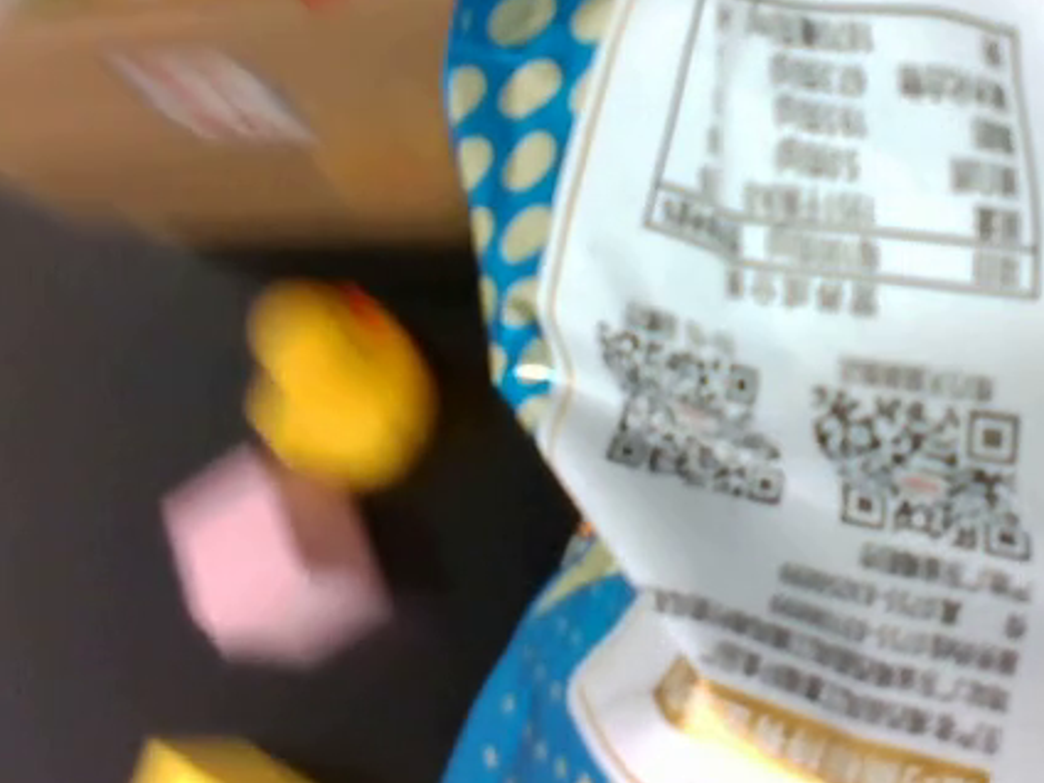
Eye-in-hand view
If you counted objects on each side of the photo's vertical midline, which side's count, left or right, would include the yellow rubber duck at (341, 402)?
Left.
I want a half-size crop that includes the pink cube at (277, 562). Which half do I discard, left or right?
Right.
